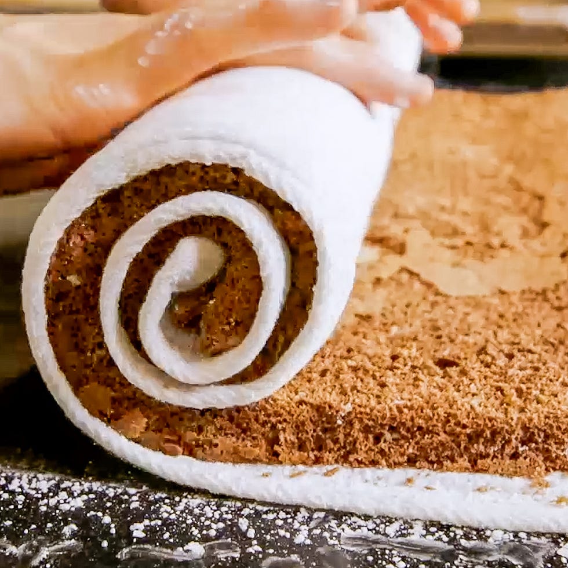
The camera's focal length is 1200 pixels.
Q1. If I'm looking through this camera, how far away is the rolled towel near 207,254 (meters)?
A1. I'd say 0.416 m.

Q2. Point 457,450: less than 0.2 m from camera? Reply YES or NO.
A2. NO

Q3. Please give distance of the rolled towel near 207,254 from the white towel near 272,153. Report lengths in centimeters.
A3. 4.3 cm

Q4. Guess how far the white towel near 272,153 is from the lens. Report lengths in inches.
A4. Its depth is about 15.7 in.

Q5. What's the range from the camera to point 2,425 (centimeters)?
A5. Estimated at 47.1 cm.

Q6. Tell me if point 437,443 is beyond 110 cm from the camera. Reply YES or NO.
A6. NO

